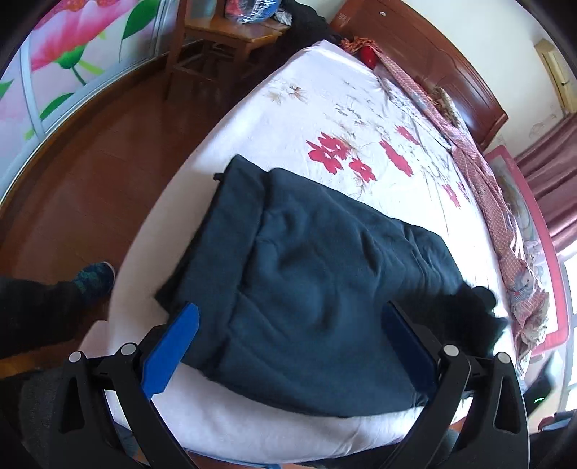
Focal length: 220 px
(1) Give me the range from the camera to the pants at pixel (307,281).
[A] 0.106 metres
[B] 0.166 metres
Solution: B
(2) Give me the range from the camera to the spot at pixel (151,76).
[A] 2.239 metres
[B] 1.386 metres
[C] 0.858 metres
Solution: C
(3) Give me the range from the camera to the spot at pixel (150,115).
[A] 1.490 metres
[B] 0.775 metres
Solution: B
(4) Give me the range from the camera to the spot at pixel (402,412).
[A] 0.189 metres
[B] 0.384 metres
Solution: A
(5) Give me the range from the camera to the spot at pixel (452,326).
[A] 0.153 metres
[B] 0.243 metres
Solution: B
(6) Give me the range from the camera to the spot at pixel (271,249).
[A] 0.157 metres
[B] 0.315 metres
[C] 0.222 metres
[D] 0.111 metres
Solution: A
